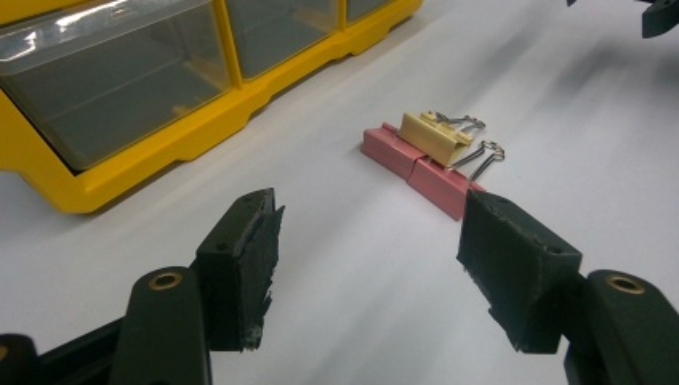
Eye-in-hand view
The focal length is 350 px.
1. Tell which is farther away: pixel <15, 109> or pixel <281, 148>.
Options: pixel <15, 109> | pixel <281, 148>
pixel <281, 148>
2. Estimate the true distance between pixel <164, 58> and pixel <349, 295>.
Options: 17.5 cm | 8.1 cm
17.5 cm
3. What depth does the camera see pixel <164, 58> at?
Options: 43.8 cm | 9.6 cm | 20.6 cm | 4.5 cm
20.6 cm
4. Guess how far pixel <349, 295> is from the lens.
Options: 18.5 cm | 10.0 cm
18.5 cm
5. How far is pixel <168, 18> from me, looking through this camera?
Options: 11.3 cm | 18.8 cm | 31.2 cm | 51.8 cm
18.8 cm
